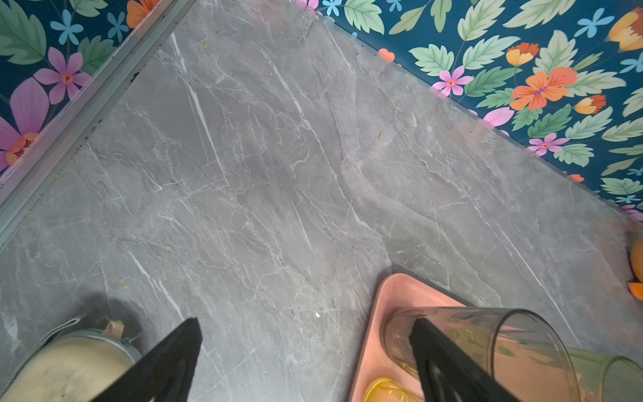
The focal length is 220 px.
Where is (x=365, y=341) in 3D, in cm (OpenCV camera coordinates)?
(6.3, 15.0, 25.9)

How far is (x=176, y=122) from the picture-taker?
270mm

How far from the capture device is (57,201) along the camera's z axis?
21.8 cm

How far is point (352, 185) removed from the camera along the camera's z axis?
315 millimetres

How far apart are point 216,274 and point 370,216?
20.2cm

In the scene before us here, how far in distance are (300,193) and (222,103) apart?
0.15 m

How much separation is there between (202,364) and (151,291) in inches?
3.24

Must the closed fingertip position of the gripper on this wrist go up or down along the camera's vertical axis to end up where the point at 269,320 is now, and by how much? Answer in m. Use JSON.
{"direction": "down", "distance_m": 0.069}

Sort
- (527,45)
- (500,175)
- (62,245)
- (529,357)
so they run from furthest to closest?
(500,175) > (527,45) > (62,245) > (529,357)

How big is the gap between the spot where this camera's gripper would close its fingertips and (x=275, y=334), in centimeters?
17.1

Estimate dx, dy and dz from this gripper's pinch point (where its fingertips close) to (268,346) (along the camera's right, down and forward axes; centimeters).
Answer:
(-4.4, 9.1, 14.0)

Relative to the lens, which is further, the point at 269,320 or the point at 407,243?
the point at 407,243

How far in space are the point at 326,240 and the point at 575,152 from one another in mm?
548

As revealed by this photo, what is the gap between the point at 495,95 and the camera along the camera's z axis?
40.8 cm

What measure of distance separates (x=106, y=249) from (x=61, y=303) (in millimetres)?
51

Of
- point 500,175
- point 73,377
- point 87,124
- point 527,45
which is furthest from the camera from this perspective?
point 500,175

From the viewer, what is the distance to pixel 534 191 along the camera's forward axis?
0.43 meters

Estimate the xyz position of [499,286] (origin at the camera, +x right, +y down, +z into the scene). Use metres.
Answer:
(0.287, 0.120, 0.343)

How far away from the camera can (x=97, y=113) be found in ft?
0.83

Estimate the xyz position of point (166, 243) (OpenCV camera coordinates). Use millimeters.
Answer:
(-150, 40, 234)

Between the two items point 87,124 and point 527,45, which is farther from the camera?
point 527,45

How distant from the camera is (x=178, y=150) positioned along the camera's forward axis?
26.2 cm

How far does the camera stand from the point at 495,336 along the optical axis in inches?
5.91

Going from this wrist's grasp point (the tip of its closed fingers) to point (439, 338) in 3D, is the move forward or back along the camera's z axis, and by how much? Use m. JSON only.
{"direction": "back", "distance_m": 0.017}

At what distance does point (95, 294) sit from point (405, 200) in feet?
1.21

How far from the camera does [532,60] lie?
35.4 centimetres
